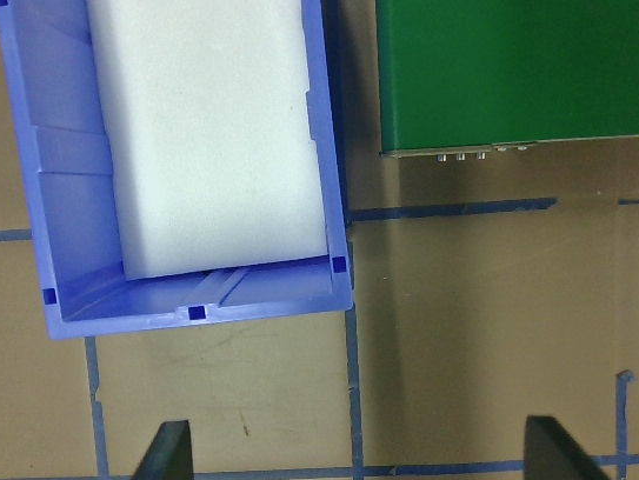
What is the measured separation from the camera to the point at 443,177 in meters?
0.475

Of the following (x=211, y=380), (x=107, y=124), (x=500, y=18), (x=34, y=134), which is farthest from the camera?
(x=211, y=380)

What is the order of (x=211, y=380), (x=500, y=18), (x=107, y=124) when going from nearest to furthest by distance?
(x=500, y=18) → (x=107, y=124) → (x=211, y=380)

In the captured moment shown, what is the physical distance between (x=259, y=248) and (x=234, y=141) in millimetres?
90

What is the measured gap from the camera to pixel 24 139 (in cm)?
34.6

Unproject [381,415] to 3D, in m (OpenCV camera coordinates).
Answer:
(0.057, 0.162, 0.504)

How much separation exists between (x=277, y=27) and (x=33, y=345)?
36.5 centimetres

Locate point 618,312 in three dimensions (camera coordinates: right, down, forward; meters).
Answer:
(0.264, 0.064, 0.484)

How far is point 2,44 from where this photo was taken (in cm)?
33.9

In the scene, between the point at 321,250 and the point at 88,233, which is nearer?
the point at 88,233

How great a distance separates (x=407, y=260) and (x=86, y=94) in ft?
0.981

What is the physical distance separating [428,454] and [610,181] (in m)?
0.292

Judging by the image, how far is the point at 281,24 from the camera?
1.417 feet

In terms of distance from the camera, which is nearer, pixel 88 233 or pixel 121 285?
pixel 88 233

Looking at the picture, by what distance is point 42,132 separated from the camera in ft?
1.167

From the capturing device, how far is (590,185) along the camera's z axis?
0.471 m

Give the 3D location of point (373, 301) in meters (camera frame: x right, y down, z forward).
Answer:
(0.049, 0.056, 0.491)

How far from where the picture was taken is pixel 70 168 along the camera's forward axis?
386 mm

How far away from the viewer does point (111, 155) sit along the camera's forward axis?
0.448 m

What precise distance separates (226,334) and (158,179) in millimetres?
154

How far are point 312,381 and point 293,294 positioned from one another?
0.169 m

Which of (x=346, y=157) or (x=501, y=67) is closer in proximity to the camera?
(x=501, y=67)

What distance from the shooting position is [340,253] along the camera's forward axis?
348 mm
